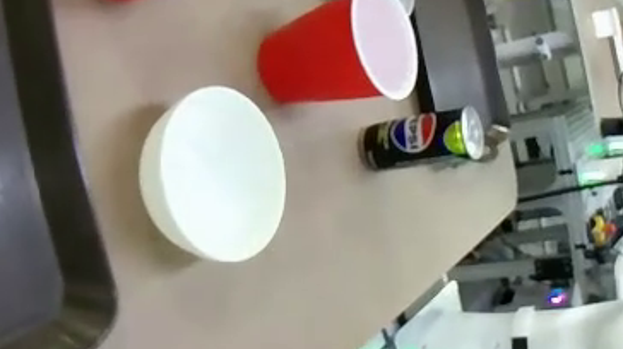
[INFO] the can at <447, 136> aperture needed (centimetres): 4.6
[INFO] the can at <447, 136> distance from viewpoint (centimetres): 57.6
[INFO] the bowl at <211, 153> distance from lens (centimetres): 38.3
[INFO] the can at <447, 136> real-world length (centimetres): 12.4
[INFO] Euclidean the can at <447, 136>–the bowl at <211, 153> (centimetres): 26.0
